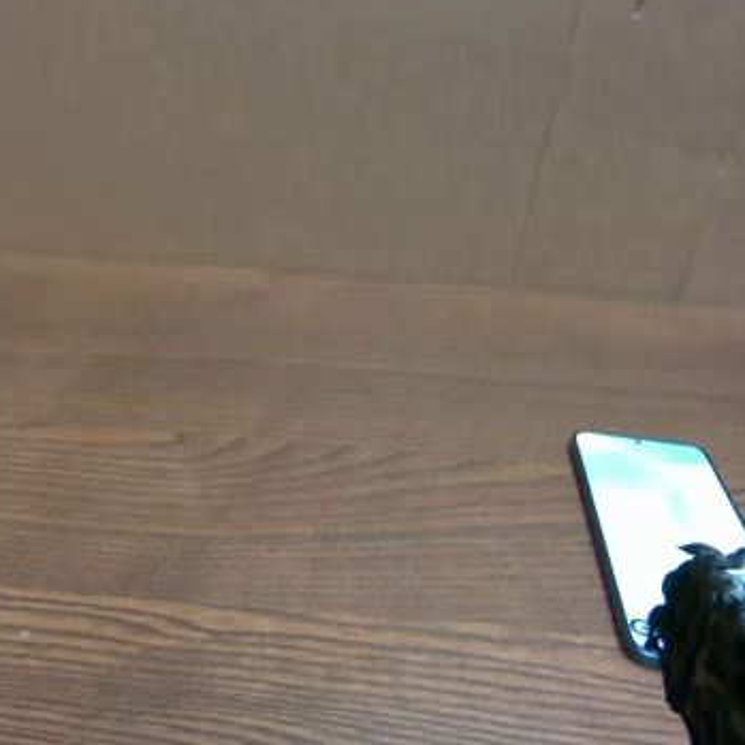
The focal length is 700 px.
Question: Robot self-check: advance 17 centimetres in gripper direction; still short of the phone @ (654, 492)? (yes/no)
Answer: yes

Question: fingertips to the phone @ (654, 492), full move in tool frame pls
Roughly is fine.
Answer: The gripper should go 20 centimetres right, 15 centimetres down and 23 centimetres forward.

